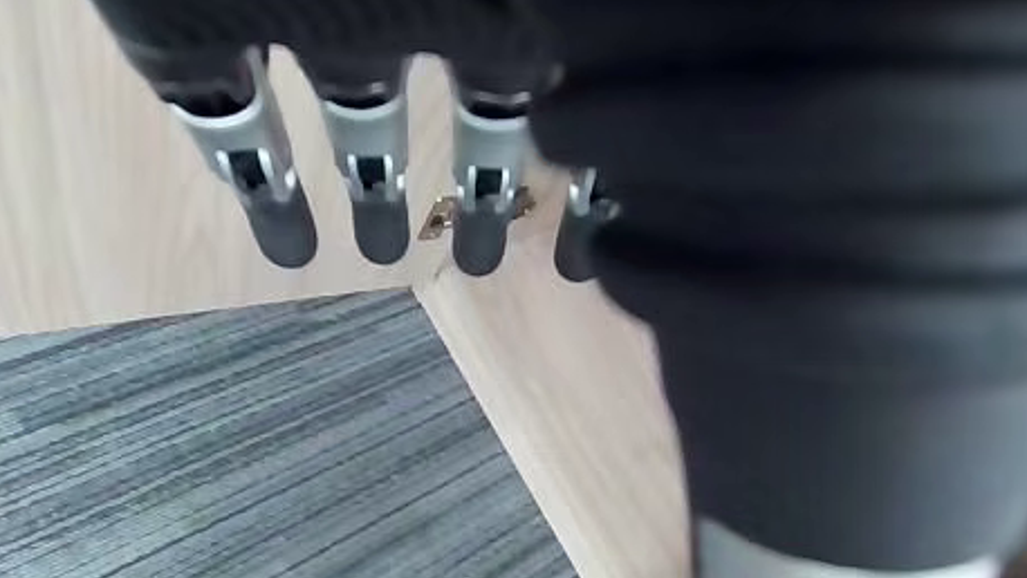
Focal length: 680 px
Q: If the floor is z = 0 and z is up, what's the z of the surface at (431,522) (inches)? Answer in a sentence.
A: Measured up from the floor, the surface at (431,522) is at 0.0 inches.
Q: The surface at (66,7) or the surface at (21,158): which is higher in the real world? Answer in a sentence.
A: Of the surface at (66,7) and the surface at (21,158), the surface at (66,7) is higher.
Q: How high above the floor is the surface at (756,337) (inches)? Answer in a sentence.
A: The surface at (756,337) is 21.7 inches above the floor.
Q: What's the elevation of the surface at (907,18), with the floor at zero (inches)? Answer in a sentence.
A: Measured up from the floor, the surface at (907,18) is at 22.4 inches.
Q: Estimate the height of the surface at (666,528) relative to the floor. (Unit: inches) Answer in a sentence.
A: Relative to the floor, the height of the surface at (666,528) is 2.3 inches.
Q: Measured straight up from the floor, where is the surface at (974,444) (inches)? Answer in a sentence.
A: The surface at (974,444) is 21.9 inches above the floor.
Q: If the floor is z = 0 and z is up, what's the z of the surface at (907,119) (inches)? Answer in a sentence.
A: Measured up from the floor, the surface at (907,119) is at 22.3 inches.
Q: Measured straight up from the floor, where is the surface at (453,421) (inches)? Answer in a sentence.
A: The surface at (453,421) is 0.0 inches above the floor.
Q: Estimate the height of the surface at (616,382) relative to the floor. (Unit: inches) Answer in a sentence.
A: Relative to the floor, the height of the surface at (616,382) is 2.3 inches.
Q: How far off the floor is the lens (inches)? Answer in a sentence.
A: The lens's height over the floor is 23.2 inches.
